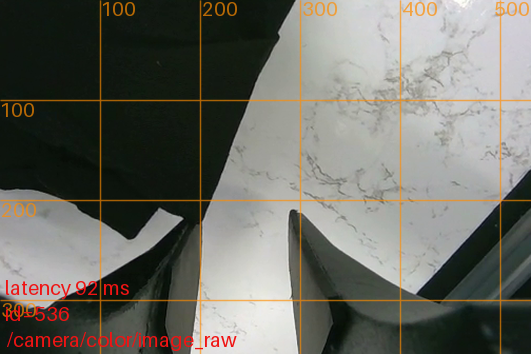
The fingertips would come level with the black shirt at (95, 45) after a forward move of 40 mm.
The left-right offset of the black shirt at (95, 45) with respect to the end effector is 50 mm left.
